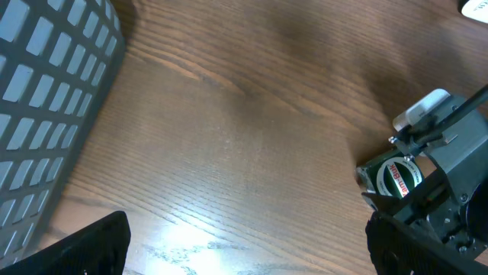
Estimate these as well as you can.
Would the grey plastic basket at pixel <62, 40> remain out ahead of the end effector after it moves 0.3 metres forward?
No.
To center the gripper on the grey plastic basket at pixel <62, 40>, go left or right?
left
